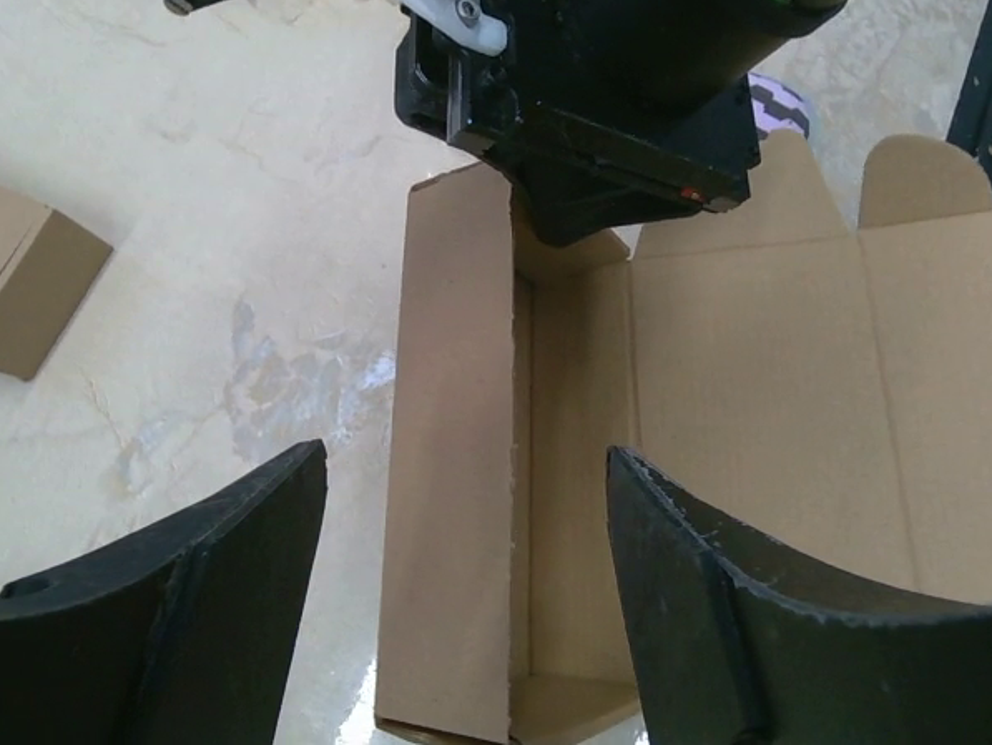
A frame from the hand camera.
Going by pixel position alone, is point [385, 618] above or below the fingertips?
In the picture, point [385, 618] is below the fingertips.

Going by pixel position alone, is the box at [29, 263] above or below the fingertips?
In the image, the box at [29, 263] is above the fingertips.

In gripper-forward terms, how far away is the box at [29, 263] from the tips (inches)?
I'd say 7.2 in.

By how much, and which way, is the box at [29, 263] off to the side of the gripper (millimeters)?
241 mm left, more or less.

